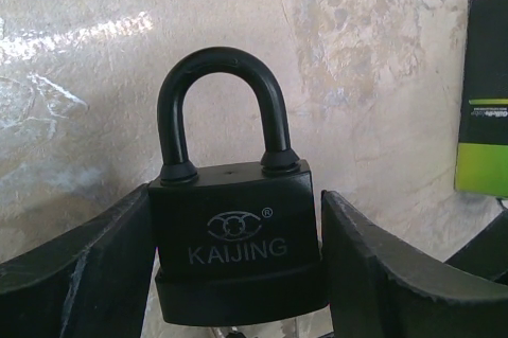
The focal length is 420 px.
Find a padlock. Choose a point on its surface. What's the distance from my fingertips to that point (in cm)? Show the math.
Where the fingertips would meet: at (240, 199), depth: about 14.8 cm
Padlock: at (237, 234), depth: about 12.6 cm
Ahead = object depth - fingertip depth = 12.6 - 14.8 = -2.2 cm
Right of the fingertips: about 0.0 cm
Down from the fingertips: about 0.7 cm
Straight-line distance = sqrt(ahead^2 + right^2 + down^2) = sqrt((-2.2)^2 + 0.0^2 + 0.7^2) = 2.3 cm
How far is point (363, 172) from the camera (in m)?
0.295
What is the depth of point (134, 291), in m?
0.108
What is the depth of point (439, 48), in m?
0.356
